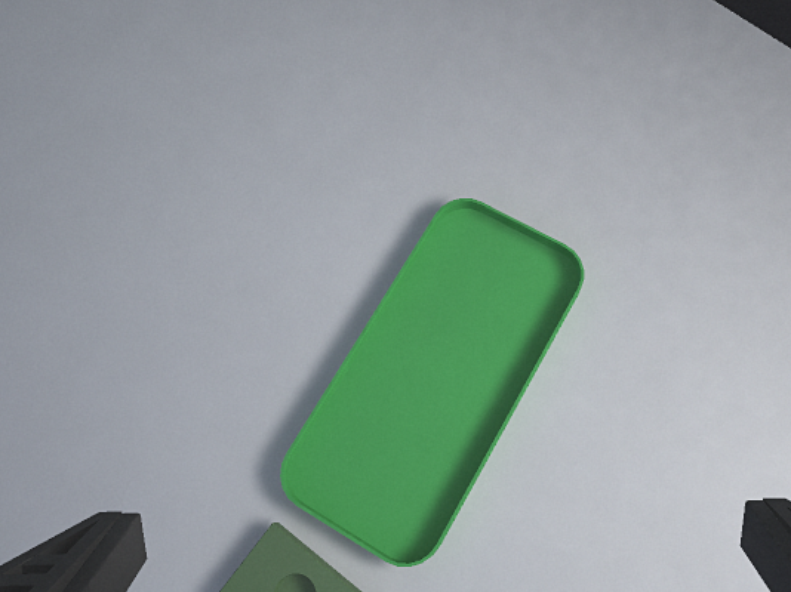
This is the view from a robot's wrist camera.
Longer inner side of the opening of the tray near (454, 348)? 20.2 cm
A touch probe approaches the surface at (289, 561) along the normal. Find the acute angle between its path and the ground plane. 90°
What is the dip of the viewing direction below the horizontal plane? 72°
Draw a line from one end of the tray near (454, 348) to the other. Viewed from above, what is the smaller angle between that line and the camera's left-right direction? 59°
